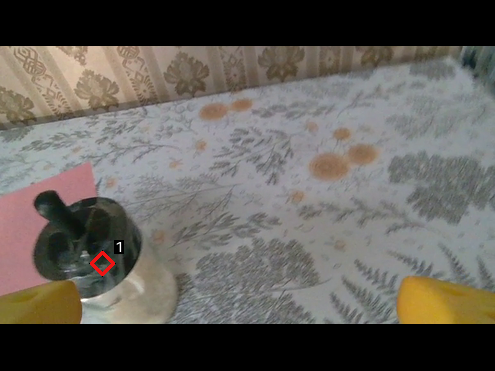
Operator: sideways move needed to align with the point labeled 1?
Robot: Left 7.8 cm.
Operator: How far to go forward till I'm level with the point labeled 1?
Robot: 7.6 cm.
